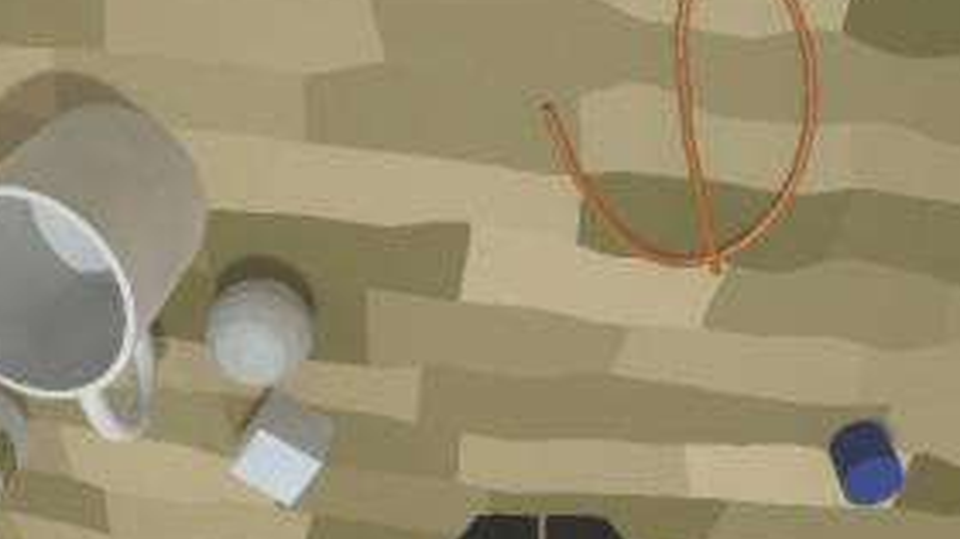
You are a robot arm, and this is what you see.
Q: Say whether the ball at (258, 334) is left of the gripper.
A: yep
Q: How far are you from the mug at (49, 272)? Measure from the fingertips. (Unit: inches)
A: around 12.1 inches
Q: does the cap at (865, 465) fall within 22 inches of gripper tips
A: yep
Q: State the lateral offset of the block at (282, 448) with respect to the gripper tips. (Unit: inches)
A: 4.0 inches to the left
